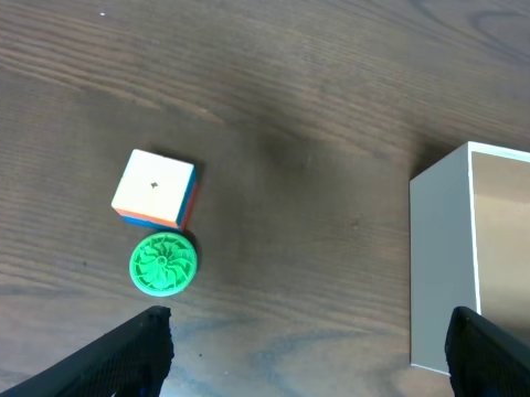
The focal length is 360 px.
Question: width of the green disc?
Answer: 5.1 cm

Question: Looking at this photo, what's the depth of the small colour cube?
Answer: 27.6 cm

Question: Looking at this photo, what's the depth of the green disc?
Answer: 28.8 cm

Question: How far is the green disc at [162, 259] away from the small colour cube at [152, 200]?
Answer: 4.9 cm

